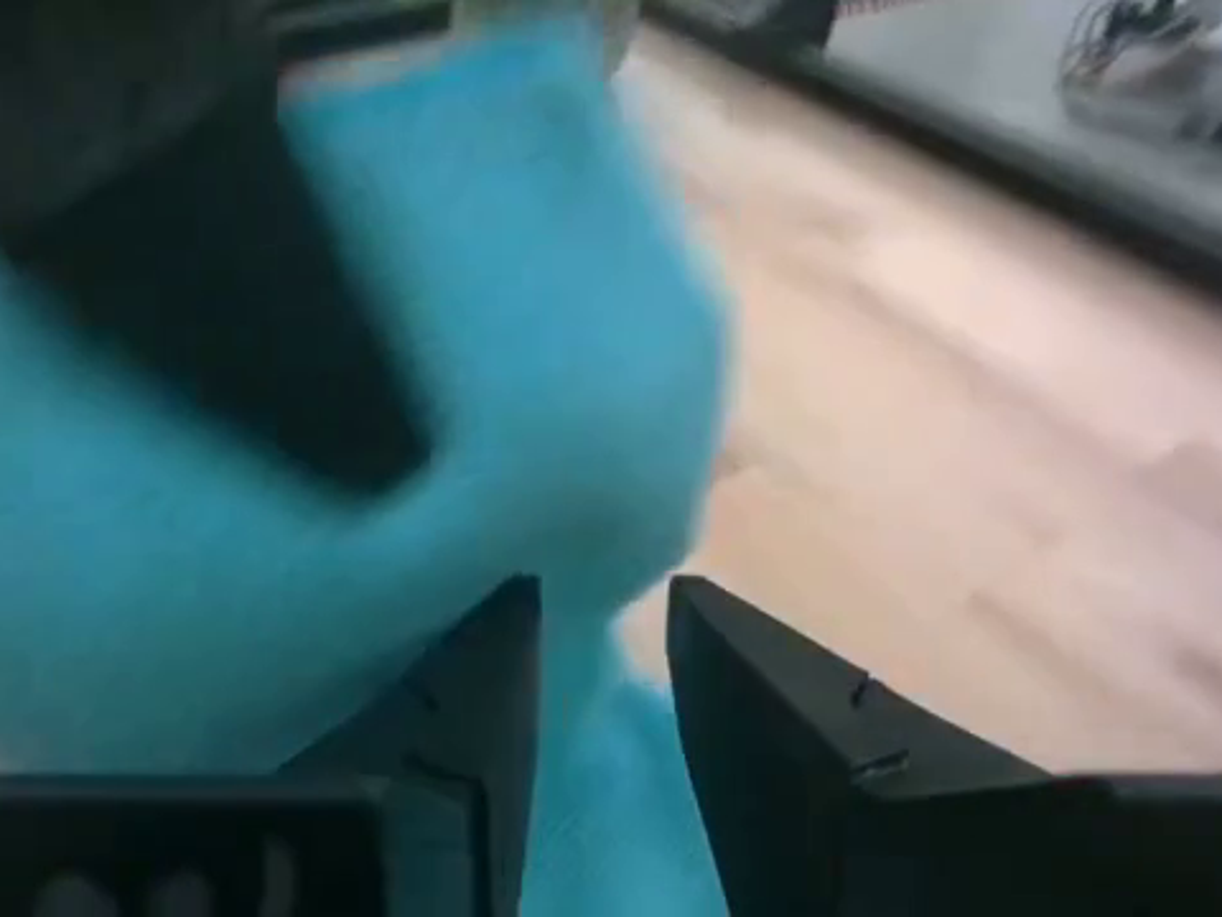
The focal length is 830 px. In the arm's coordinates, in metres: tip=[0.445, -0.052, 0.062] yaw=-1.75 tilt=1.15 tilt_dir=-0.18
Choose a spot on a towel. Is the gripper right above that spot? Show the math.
Towel: at (217, 587)
Spot straight below the gripper: (581, 786)
Gap right in the image ≈ -0.042 m
Gap up in the image ≈ -0.013 m (measured parallel to the ground, though from here the point appears above the landing spot)
Image right, in the arm's axes = (cos(yaw), sin(yaw)) = (cos(-1.75), sin(-1.75)) = (-0.178, -0.984)
Image up, in the arm's axes = (-sin(yaw), cos(yaw)) = (0.984, -0.178)
Move = gap right · image right + gap up · image up = -0.042 · (-0.178, -0.984) + (-0.013) · (0.984, -0.178) = (-0.005, 0.044) m
New position = tip + move = (0.445, -0.052) + (-0.005, 0.044) = (0.440, -0.008) m
Distance to move = √((-0.005)² + 0.044²) = 0.044 m
Lined up (within 0.02 m)? 0.044 ≥ 0.02, so no
